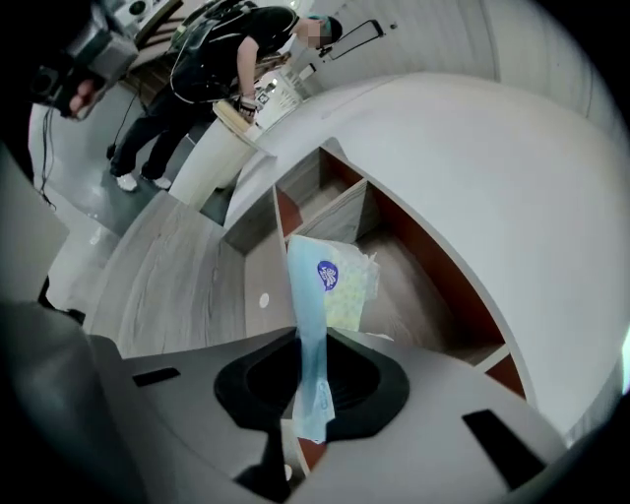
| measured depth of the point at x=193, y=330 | 31.0 centimeters |
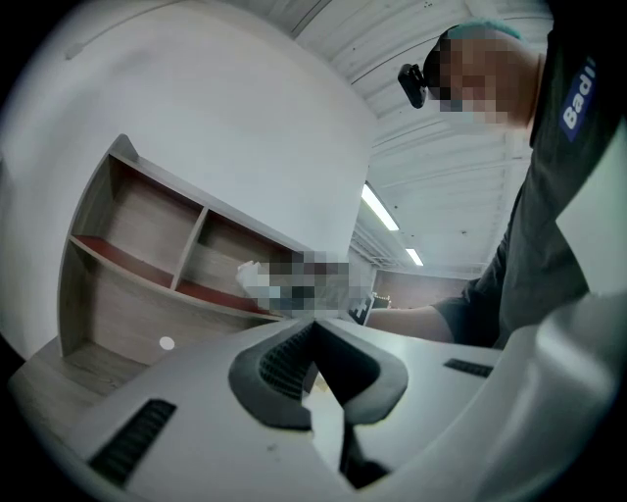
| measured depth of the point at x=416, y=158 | 146.5 centimeters |
